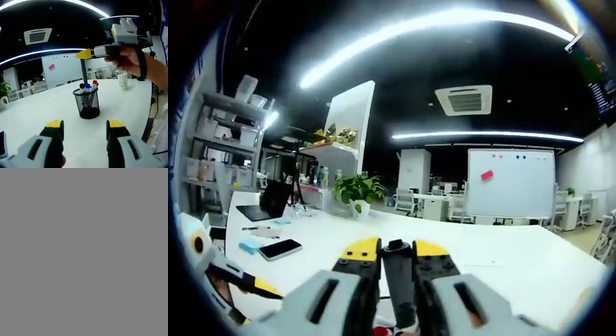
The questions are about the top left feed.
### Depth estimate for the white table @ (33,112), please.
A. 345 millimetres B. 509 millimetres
A.

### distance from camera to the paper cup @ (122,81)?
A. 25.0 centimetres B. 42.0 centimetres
B.

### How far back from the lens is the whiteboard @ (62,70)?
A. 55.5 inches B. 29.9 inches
A.

